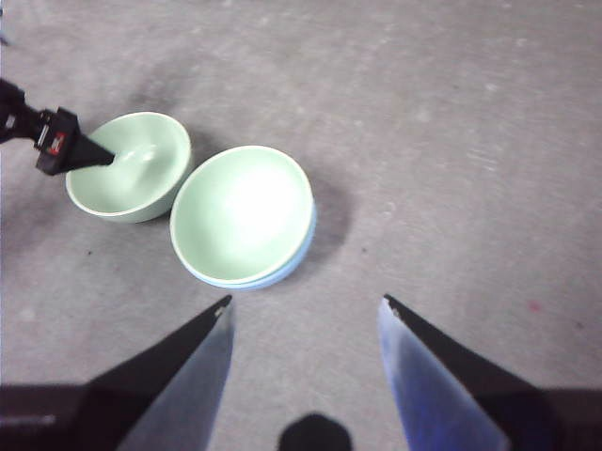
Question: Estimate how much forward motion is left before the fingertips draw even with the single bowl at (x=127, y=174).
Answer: 37.6 cm.

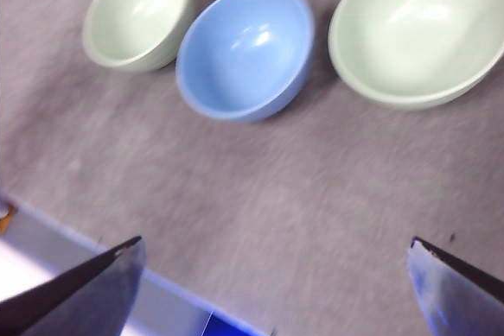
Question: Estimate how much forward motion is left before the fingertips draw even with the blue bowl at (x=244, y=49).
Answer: 32.1 cm.

